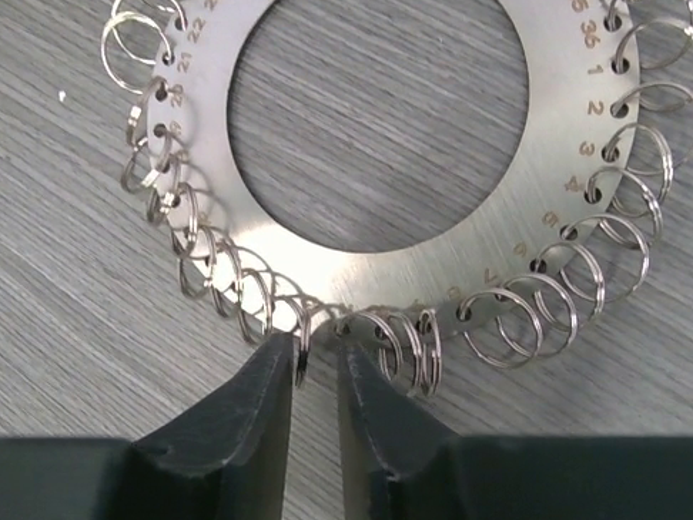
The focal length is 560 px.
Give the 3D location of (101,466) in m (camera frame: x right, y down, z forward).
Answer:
(-0.016, 0.013, 0.035)

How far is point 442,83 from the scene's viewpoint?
0.519ft

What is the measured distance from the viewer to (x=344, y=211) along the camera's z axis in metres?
0.16

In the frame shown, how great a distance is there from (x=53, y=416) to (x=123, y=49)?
12.1 centimetres

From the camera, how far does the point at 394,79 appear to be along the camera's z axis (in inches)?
6.33

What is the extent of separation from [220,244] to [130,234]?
33 millimetres

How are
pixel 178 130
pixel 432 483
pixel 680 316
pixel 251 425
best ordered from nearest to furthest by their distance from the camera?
pixel 432 483 → pixel 251 425 → pixel 680 316 → pixel 178 130

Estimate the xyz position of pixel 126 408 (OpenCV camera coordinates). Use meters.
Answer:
(-0.069, 0.046, 0.169)

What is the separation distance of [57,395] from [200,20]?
5.00 inches

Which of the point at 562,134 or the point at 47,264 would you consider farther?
the point at 47,264

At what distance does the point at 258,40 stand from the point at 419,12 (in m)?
0.05

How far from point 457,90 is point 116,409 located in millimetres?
139

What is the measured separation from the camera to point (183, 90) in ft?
0.56

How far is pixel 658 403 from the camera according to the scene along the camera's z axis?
0.463 ft

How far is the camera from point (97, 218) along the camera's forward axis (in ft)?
0.58

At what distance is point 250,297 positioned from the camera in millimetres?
162

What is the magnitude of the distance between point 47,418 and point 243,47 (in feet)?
0.44

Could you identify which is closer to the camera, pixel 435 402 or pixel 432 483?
pixel 432 483

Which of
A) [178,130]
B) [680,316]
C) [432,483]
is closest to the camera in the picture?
[432,483]

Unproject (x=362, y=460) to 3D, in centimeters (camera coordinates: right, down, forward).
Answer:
(0.2, 2.9, 7.9)

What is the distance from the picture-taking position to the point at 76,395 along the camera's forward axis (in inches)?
6.81

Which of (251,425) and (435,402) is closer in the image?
(251,425)

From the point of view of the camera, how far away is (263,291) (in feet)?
0.53
